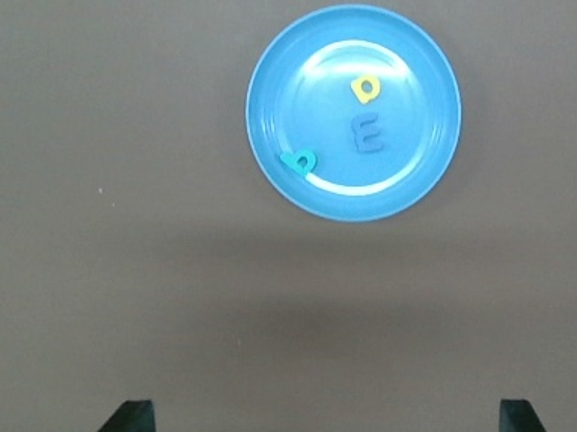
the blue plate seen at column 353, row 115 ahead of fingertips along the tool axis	40 centimeters
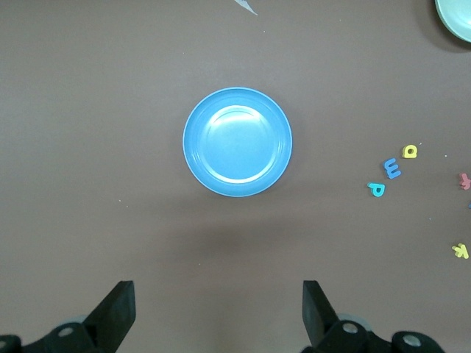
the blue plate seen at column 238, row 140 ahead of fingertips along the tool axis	38 centimeters
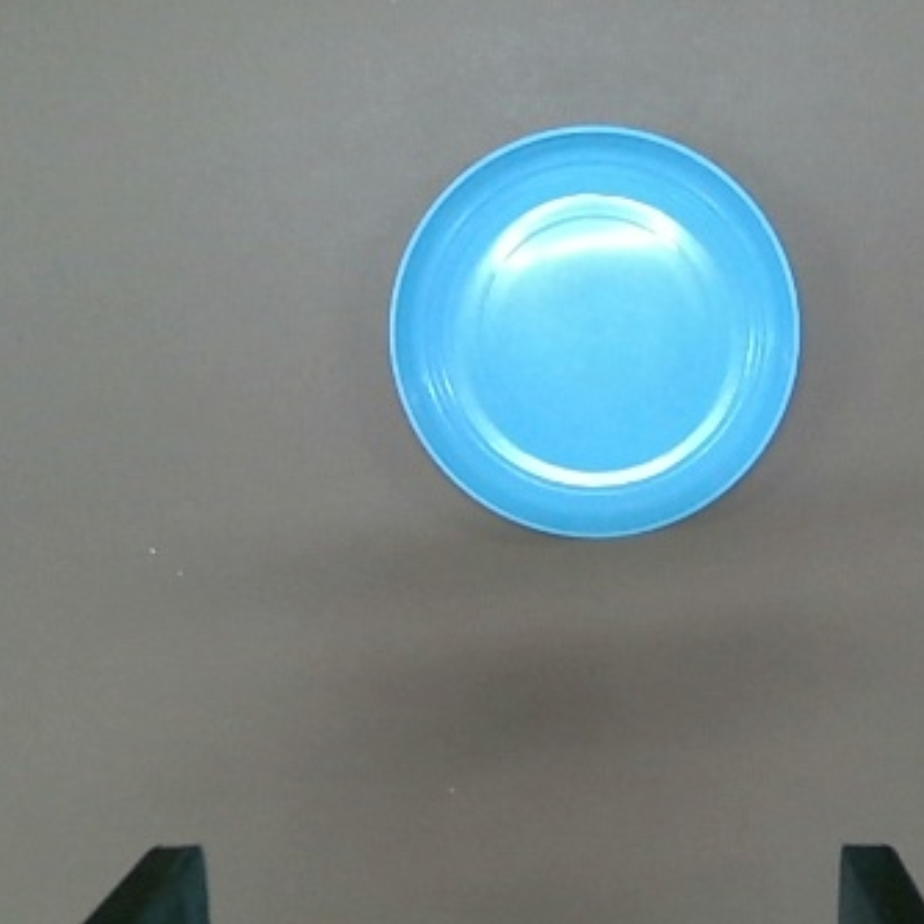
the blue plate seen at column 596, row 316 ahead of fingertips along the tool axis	38 centimeters
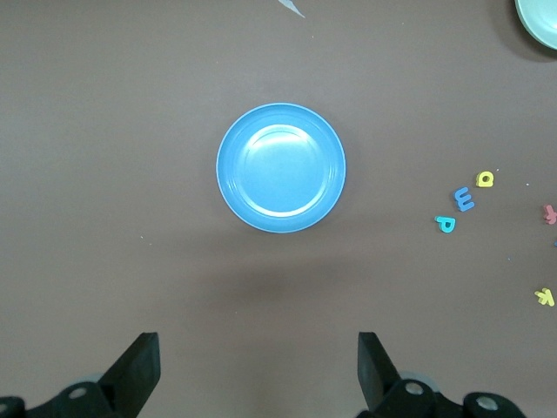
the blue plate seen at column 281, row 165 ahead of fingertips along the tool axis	38 centimeters
